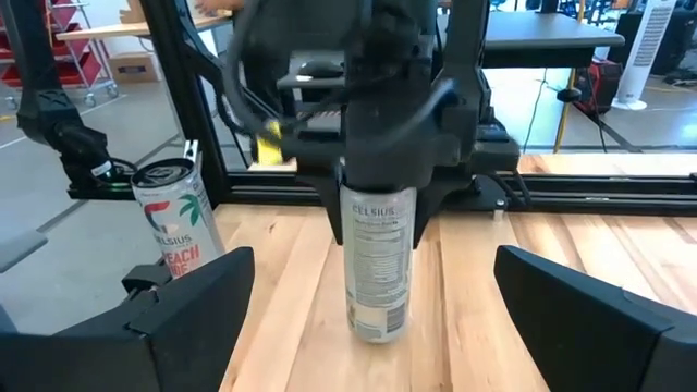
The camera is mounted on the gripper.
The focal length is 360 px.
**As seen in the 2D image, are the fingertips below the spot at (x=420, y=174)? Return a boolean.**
True

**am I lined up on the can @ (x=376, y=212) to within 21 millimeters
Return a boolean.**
False

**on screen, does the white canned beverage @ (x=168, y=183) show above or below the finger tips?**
Above

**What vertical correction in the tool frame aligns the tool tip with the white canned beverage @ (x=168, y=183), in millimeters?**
down: 39

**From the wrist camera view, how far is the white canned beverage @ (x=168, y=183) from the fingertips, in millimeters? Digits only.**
255

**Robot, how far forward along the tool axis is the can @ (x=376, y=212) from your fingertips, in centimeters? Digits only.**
13.4

